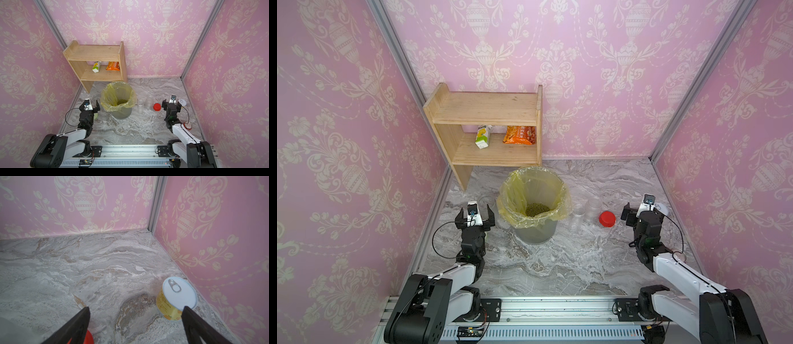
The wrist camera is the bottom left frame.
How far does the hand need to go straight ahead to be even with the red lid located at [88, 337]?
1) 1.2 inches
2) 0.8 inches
1) 1.2 inches
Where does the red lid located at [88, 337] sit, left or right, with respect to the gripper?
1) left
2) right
1) left
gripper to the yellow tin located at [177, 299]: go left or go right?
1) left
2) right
2) right
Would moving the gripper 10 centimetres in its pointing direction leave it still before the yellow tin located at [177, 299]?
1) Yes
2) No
2) No
